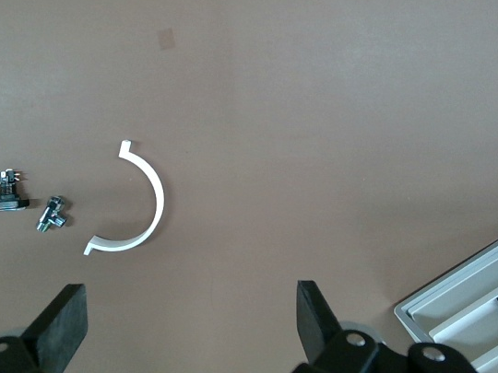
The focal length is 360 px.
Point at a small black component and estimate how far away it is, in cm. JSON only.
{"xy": [8, 200], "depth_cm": 55.5}
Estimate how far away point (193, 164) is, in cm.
56.0
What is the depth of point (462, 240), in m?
0.56
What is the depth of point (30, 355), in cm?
10.7
